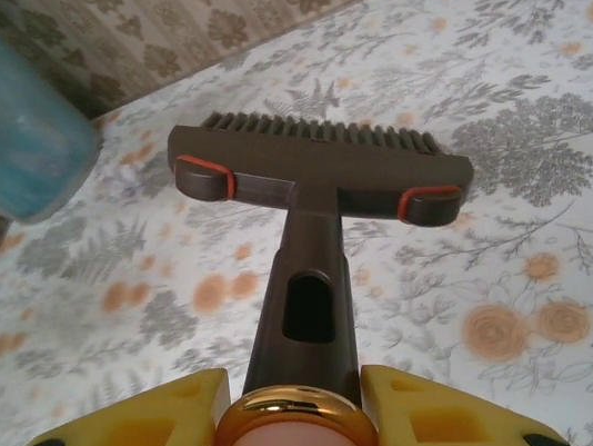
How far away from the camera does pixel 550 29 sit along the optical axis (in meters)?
0.39

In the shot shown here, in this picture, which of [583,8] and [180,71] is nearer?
[583,8]

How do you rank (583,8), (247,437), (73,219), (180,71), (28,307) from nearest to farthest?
(247,437) → (583,8) → (28,307) → (73,219) → (180,71)

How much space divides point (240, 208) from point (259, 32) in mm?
337

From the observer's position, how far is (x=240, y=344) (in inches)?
15.09

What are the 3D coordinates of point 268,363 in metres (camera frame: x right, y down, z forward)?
(-0.006, 0.028, 0.086)

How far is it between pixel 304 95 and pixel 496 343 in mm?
351

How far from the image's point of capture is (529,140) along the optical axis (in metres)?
0.35

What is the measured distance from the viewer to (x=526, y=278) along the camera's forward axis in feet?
0.97

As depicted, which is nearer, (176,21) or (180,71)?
(176,21)

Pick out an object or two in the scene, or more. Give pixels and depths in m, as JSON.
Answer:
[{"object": "bin", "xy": [21, 134], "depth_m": 0.604}, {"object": "brush", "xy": [315, 172], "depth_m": 0.178}]

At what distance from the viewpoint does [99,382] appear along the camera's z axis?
445mm

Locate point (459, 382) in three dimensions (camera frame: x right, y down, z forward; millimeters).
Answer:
(106, 104, 284)

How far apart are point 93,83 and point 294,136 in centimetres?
71.7

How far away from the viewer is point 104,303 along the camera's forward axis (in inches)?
19.97

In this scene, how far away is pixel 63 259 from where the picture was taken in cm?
60.3

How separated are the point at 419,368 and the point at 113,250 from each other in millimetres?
412

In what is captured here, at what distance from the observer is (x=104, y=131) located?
0.75 metres
